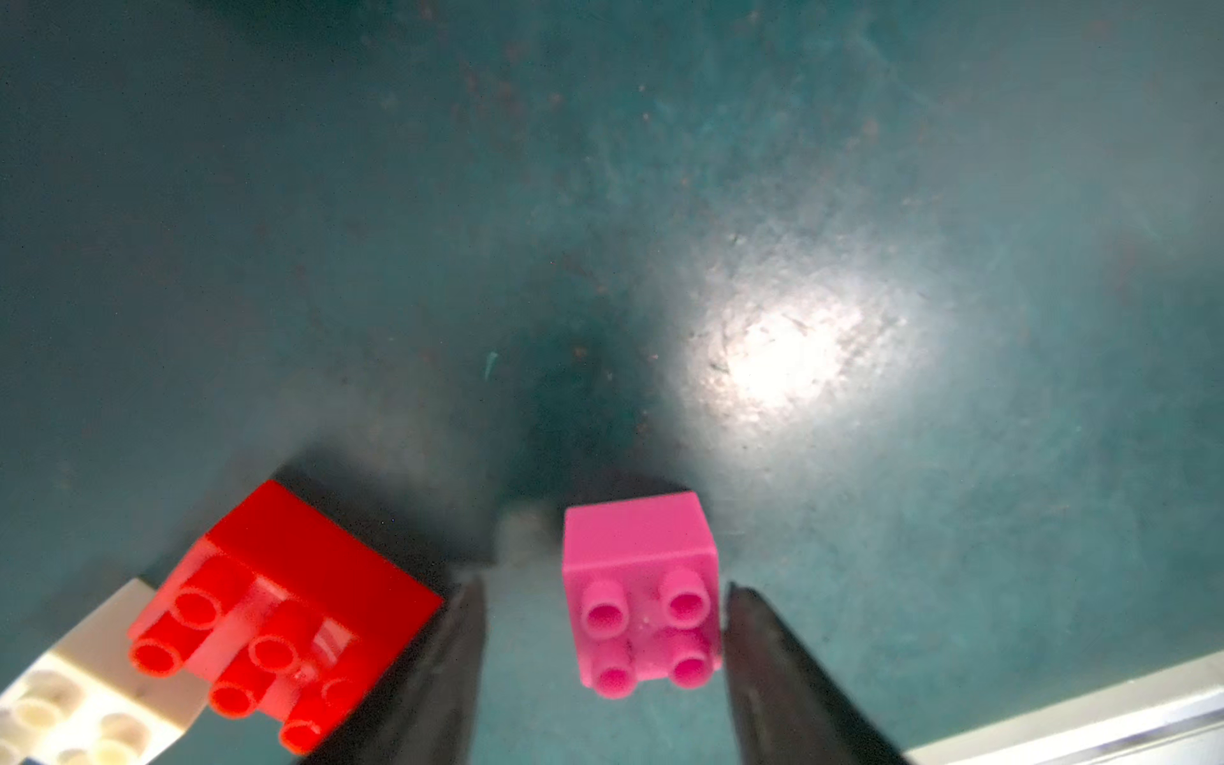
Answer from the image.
<question>Which way should someone move the small white brick at pixel [99, 705] so it appears centred left-to-right in the photo, with the camera unchanged?
[1] right [2] left</question>
<answer>1</answer>
<question>If the robot picked up the long plastic red brick at pixel [287, 614], would it need to carry it left or right to reach the pink brick at pixel [639, 564]?
[1] left [2] right</question>
<answer>2</answer>
<question>Assess: is the pink brick at pixel [639, 564] narrow enough for a finger spread of 2 in?
[1] Yes [2] No</question>
<answer>1</answer>
<question>Which direction on screen, down or up, brings the pink brick at pixel [639, 564] to the small white brick at pixel [99, 705]?
[1] down [2] up</question>
<answer>1</answer>
